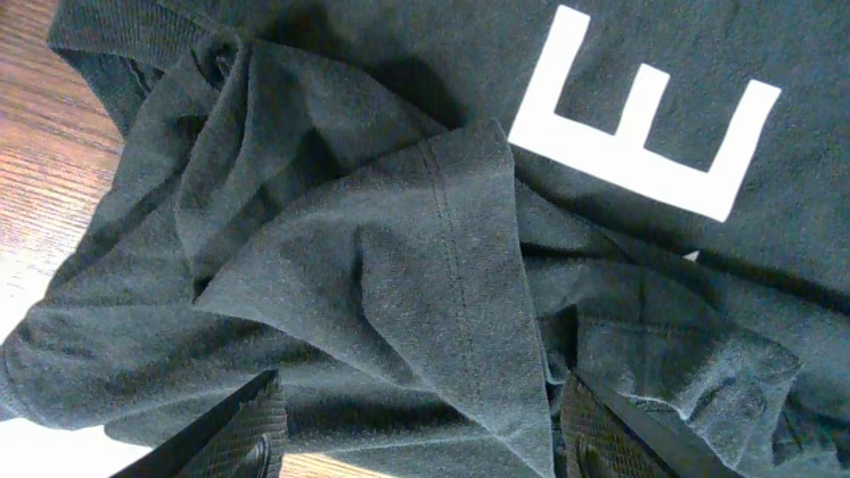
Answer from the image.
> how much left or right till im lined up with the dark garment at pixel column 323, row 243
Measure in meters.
Left 0.030 m.
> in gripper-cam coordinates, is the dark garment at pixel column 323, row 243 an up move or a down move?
Up.
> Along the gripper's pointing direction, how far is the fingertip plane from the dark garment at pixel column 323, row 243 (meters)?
0.043 m.
